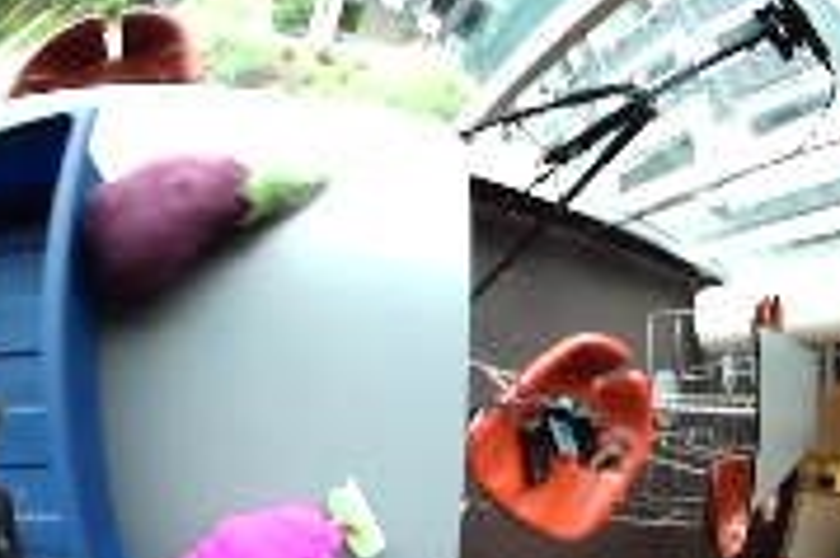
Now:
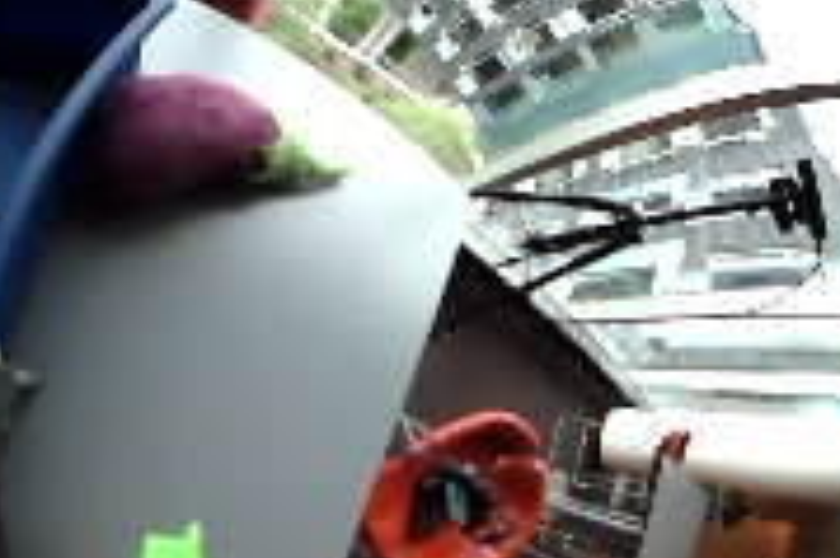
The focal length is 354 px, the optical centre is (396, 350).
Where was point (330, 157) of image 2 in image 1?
[306, 168]
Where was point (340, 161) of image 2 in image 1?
[317, 169]
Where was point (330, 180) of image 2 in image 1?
[317, 189]
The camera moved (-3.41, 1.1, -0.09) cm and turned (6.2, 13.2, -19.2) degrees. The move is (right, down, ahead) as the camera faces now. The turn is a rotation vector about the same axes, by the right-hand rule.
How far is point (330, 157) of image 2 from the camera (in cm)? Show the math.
Match in image 1: (306, 168)
Lens distortion: too large to triangulate
Depth by eye ≈ 30.0 cm
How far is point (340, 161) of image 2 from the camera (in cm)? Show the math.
Match in image 1: (317, 169)
Lens distortion: too large to triangulate
Depth by eye ≈ 30.8 cm
